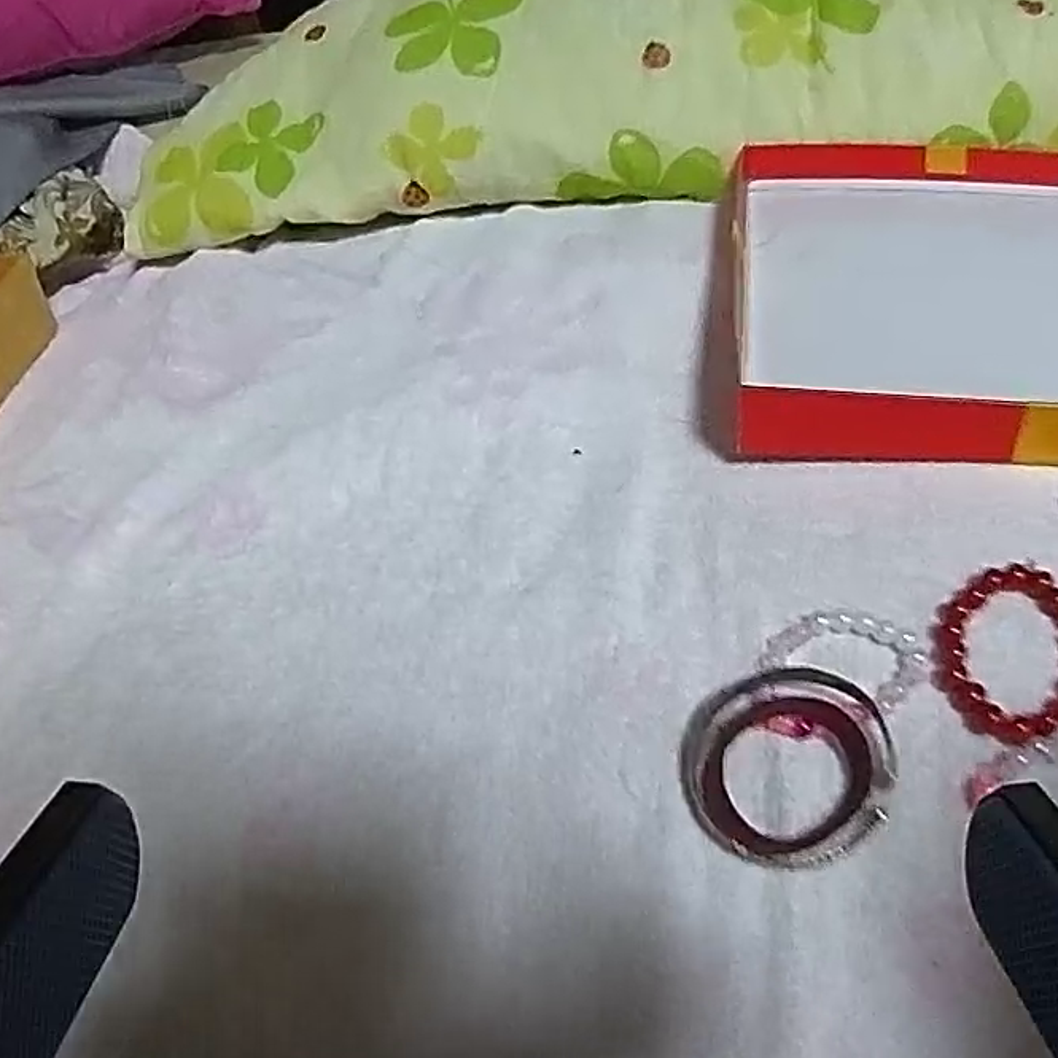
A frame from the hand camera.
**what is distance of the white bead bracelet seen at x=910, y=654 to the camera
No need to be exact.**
12 in.

